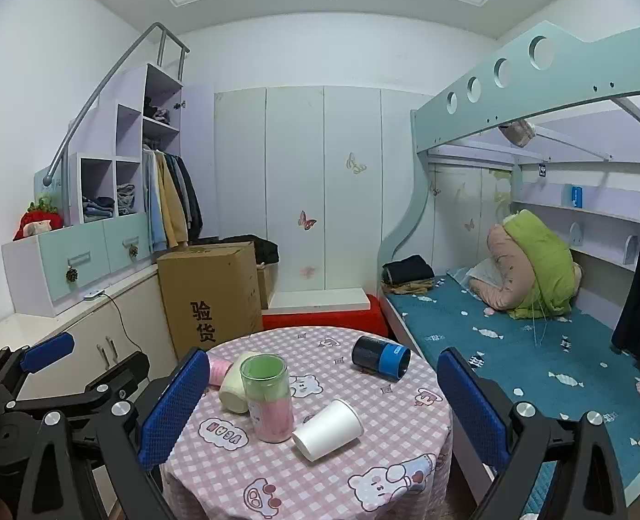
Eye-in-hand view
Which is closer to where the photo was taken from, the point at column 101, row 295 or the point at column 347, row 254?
The point at column 101, row 295.
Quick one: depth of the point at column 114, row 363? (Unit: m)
0.83 meters.
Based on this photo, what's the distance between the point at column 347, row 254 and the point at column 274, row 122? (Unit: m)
1.05 meters.
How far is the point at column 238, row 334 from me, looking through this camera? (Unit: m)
1.32 meters.
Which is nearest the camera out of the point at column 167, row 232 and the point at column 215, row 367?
The point at column 215, row 367.
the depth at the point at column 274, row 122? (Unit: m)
1.76 meters.
